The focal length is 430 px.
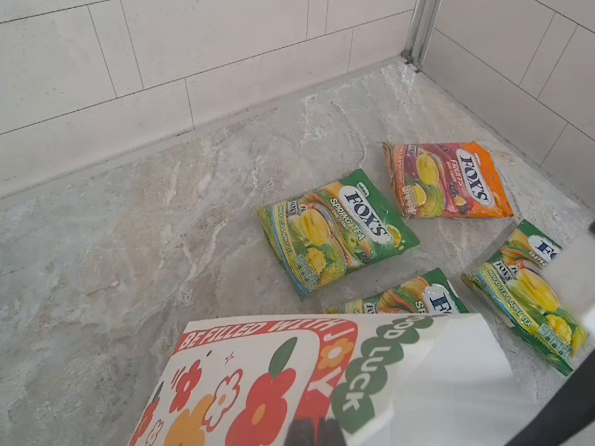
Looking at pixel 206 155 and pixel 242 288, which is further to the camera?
pixel 206 155

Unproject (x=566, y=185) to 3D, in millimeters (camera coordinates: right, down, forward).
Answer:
(443, -58, 678)

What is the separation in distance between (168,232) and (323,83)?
37.8 centimetres

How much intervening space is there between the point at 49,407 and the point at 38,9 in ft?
1.27

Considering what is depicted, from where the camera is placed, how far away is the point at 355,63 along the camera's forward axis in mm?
779

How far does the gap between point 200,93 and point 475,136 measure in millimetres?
443

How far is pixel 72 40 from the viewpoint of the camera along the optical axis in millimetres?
499

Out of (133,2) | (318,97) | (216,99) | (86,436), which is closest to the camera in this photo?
(86,436)

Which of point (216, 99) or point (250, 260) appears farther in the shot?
point (216, 99)

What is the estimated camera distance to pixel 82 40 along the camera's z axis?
505 mm

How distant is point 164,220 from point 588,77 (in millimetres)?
621

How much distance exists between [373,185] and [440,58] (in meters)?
0.37

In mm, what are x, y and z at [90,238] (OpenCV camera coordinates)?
(-252, 16, 531)

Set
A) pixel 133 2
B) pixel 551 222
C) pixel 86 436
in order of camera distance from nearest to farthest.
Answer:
pixel 86 436
pixel 133 2
pixel 551 222

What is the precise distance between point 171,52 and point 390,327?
0.51 metres

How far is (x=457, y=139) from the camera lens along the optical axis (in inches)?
26.25

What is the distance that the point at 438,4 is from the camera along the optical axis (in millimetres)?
747

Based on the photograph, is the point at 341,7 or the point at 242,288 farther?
the point at 341,7

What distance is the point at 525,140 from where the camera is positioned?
70.9 centimetres

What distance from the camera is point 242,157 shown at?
0.62 meters

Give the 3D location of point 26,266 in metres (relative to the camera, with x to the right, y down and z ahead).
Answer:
(-0.312, 0.045, 0.505)

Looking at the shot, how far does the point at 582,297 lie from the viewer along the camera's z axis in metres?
0.12

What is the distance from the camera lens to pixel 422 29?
78.2 cm
